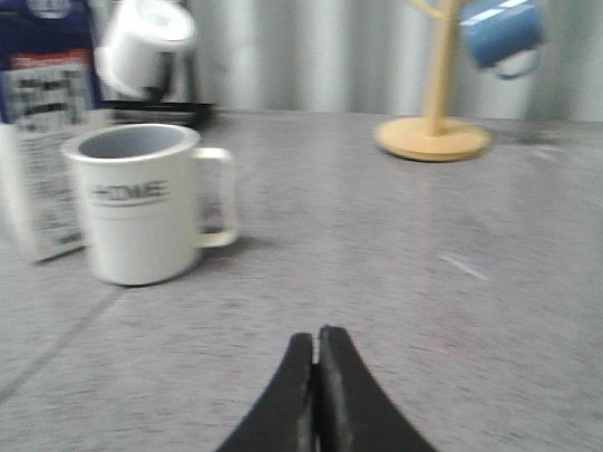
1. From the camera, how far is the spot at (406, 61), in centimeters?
The depth is 75.7 cm.
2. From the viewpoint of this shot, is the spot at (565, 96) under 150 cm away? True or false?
True
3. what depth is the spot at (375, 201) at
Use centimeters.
About 50.7 cm.
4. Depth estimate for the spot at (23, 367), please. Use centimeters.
32.4 cm from the camera.
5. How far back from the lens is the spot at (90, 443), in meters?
About 0.272 m from the camera.
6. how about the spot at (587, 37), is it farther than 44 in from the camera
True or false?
False
